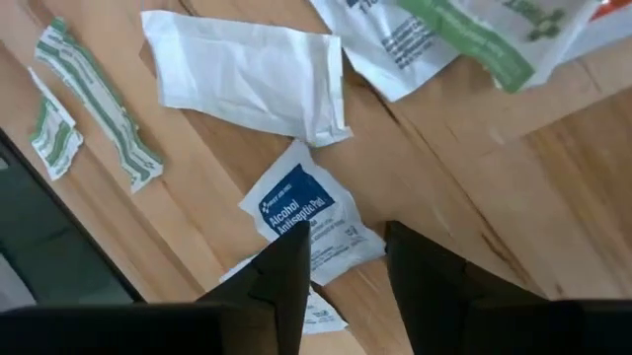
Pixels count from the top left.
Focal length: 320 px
(1) How far off is the blue-marked packet located at (x=334, y=222) from the spot at (x=611, y=97) (centimetres)?
Solution: 8.5
(2) How far off is the spot at (x=98, y=137) from the spot at (x=612, y=109) (centimetres)?
Solution: 21.4
(3) How far off is the spot at (x=554, y=252) from the spot at (x=556, y=139) (centimetres)?
Solution: 3.3
(4) How far off is the spot at (x=377, y=280) from the spot at (x=98, y=289) (centimetres)?
Solution: 29.2
(5) Seen from the camera, which is farther off, the spot at (x=98, y=137) or the blue-marked packet located at (x=334, y=222)?
Solution: spot at (x=98, y=137)
(6) What is the depth value of the spot at (x=556, y=139) (centimetres)?
Solution: 7.6
(7) i need the depth for the spot at (x=612, y=109)
(Unit: centimetres)
Solution: 6.9
